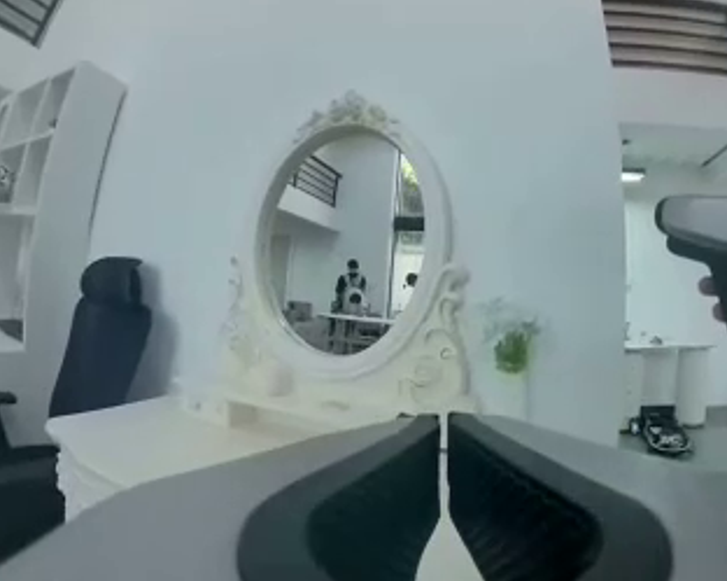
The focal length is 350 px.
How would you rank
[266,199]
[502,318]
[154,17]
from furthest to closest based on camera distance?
[154,17]
[266,199]
[502,318]

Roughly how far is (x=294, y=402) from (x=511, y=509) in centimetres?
79.2

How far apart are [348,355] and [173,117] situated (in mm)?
1110

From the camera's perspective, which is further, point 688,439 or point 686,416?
point 686,416

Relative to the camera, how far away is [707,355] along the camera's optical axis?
94.03 inches

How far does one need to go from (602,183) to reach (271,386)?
917 mm

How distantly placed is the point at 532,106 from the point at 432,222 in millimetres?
393

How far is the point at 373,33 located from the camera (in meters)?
0.899

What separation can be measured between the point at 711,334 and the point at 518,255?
3729mm

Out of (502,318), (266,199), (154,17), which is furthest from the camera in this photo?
(154,17)

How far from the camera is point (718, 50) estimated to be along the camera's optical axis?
162.5 cm

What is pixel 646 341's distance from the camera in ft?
9.360

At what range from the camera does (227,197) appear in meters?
1.061

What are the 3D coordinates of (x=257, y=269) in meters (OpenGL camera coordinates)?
(-0.284, 0.053, -0.955)

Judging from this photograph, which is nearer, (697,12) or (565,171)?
(565,171)

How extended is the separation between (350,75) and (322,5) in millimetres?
363

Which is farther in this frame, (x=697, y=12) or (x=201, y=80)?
(x=697, y=12)

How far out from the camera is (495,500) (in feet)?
0.271

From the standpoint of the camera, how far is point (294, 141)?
917 millimetres

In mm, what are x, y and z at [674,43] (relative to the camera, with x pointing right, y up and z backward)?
(2604, 2134, -1807)

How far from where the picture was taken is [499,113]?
0.746 metres

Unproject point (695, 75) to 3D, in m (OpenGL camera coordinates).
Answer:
(2.700, 1.771, -1.750)

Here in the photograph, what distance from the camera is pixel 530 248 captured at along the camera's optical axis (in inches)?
28.08
